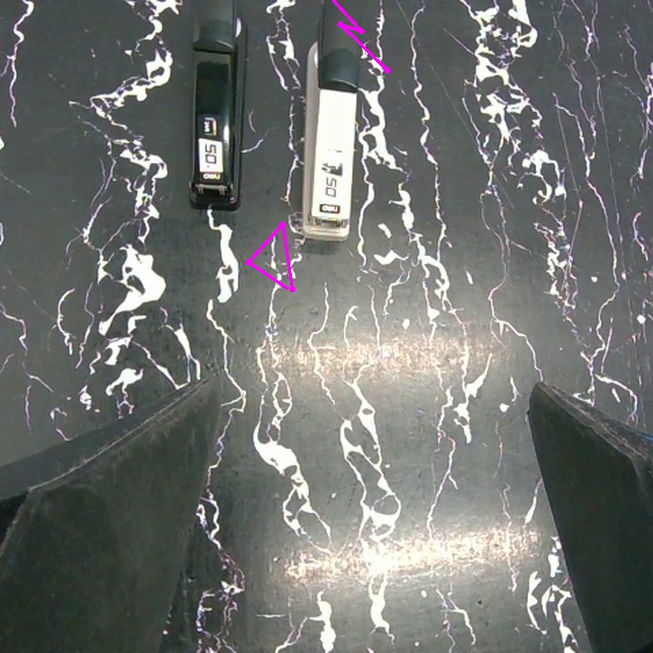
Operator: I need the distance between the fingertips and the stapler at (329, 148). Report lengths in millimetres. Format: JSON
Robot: {"answer_mm": 230}
